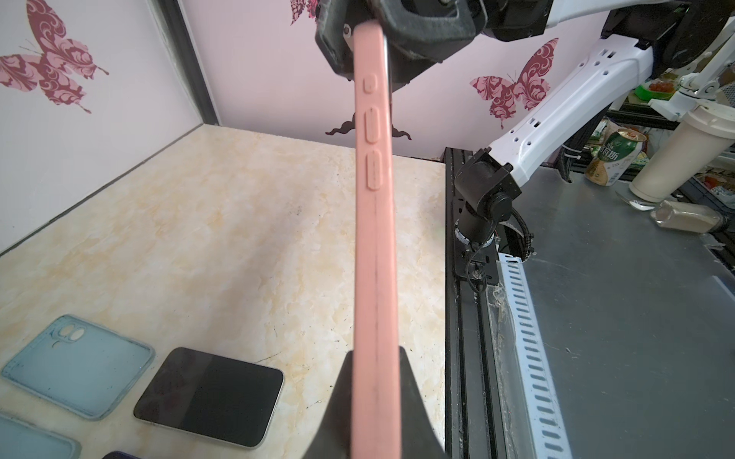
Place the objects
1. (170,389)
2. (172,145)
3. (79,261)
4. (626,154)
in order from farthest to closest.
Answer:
(172,145), (626,154), (79,261), (170,389)

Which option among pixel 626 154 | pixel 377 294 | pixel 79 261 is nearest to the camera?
pixel 377 294

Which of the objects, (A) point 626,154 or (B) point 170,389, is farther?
(A) point 626,154

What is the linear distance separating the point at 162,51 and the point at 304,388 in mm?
832

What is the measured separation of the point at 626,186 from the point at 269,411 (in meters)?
0.84

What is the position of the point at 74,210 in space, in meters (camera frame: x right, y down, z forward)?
(-0.564, -0.014, 0.486)

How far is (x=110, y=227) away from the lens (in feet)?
1.51

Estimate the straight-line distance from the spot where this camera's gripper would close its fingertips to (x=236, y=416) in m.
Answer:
0.28

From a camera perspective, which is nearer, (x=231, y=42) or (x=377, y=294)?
(x=377, y=294)

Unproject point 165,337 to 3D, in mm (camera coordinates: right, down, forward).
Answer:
(-271, 146, 337)

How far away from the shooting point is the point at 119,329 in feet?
1.12

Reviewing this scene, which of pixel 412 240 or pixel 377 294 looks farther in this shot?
pixel 412 240

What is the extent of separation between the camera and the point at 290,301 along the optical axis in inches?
14.95

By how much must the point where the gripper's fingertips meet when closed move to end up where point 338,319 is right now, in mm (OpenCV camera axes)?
(-47, 84, 270)

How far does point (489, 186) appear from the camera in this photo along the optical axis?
14.27 inches

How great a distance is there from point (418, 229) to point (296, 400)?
31.9 centimetres

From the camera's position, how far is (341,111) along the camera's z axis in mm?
722

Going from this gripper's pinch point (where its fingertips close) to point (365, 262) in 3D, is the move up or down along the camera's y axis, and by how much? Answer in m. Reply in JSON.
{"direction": "up", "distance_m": 0.040}

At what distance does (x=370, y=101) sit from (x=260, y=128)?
0.84 meters

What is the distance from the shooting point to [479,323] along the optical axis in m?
0.38

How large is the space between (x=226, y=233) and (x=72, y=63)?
44.7cm

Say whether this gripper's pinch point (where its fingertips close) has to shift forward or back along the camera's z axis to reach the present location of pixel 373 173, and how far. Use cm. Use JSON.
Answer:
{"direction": "back", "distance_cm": 2.3}

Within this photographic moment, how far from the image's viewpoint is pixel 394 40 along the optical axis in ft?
0.32

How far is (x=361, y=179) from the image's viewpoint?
0.07 m

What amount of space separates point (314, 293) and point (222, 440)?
17.8 cm

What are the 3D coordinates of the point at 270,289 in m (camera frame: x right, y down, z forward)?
(-0.154, 0.101, 0.391)

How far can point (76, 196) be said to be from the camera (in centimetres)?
52.3
